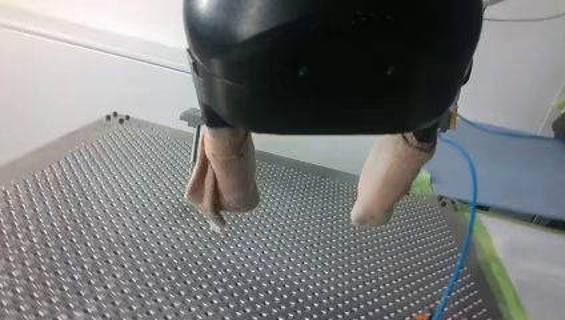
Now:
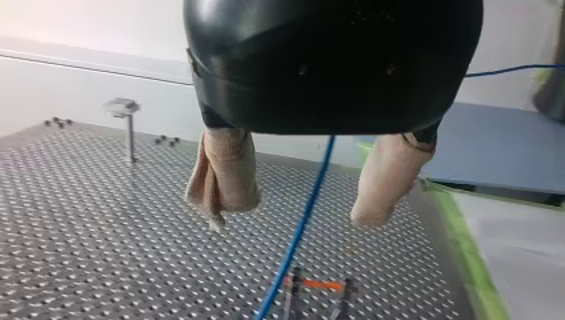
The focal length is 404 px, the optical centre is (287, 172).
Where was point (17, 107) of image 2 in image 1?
[58, 89]
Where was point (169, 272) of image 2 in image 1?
[252, 276]
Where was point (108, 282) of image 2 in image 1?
[204, 281]
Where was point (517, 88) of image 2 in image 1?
[537, 113]
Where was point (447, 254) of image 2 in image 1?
[481, 275]
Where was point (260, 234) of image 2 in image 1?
[319, 244]
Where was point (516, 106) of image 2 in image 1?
[535, 130]
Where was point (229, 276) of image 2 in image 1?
[302, 283]
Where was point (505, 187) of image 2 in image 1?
[527, 212]
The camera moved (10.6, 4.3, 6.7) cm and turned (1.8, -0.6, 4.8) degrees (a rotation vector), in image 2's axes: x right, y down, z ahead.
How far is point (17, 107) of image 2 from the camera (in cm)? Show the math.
Same point in image 1: (58, 89)
Lens distortion: small
With the camera's turn undone = (58, 89) rotated by (-1.8, 0.6, -4.8) degrees = (59, 122)
Disparity in x = 59 - 17 = 42 px
Pixels from centre = 59 - 287 = -228 px
Depth = (focal length * move right - pixels from centre * move ahead) / disparity = (404 * 10.6 - (-228) * 6.7) / 42 = (4282.4 - (-1527.6)) / 42 = 5810 / 42 = 138.3 cm
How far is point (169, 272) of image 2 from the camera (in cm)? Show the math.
Same point in image 1: (252, 276)
Lens distortion: small
With the camera's turn undone = (252, 276) rotated by (-1.8, 0.6, -4.8) degrees = (265, 292)
Disparity in x = 265 - 169 = 96 px
Pixels from centre = 265 - 287 = -22 px
Depth = (focal length * move right - pixels from centre * move ahead) / disparity = (404 * 10.6 - (-22) * 6.7) / 96 = (4282.4 - (-147.4)) / 96 = 4429.8 / 96 = 46.1 cm
